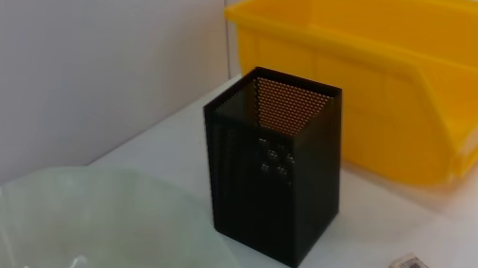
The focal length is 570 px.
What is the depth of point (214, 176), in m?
0.407
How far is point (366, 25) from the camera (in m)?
0.562
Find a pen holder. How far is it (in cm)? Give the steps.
Location: (276, 178)
Opposite edges: (269, 256), (274, 71)
Span in pixels = sqrt((274 - 269)**2 + (256 - 71)**2) = 185 px
Actual span ~ 13.2 cm
Depth = focal length * actual span / span in pixels = 570 * 13.2 / 185 = 40.7 cm
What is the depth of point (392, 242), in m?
0.417
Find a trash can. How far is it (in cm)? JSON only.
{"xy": [379, 75], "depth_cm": 42.7}
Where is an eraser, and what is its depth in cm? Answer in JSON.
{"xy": [417, 267], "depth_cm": 38.2}
